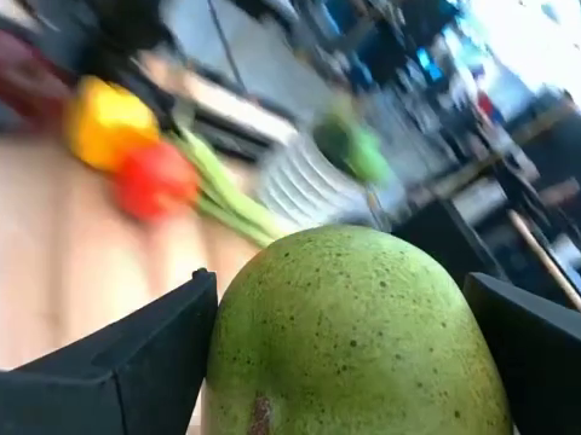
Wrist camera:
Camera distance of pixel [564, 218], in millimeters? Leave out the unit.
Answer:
2550
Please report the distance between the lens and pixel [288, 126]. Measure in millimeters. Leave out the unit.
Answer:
799
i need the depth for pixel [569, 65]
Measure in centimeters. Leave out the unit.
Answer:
355
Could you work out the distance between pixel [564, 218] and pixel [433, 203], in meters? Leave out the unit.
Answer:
0.96
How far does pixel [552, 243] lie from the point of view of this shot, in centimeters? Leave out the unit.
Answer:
240
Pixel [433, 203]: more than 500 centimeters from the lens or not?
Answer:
no
